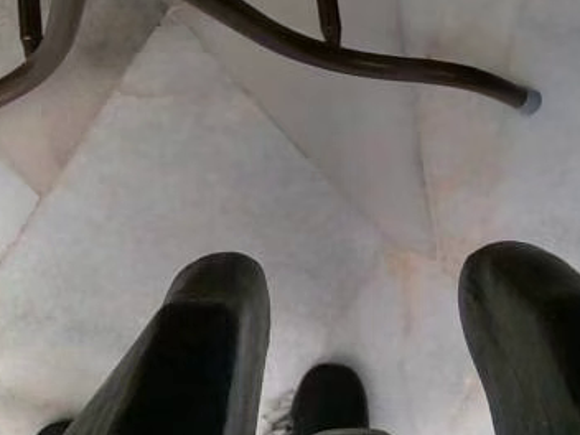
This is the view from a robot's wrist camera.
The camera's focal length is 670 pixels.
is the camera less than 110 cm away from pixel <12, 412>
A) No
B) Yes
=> B
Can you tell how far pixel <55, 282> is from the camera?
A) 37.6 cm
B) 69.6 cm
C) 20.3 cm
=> B
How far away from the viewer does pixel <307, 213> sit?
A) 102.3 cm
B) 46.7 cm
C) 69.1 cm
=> C
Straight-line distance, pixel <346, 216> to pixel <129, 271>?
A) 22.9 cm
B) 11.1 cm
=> A
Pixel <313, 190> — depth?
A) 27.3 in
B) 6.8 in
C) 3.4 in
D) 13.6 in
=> A
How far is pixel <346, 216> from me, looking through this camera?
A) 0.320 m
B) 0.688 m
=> B
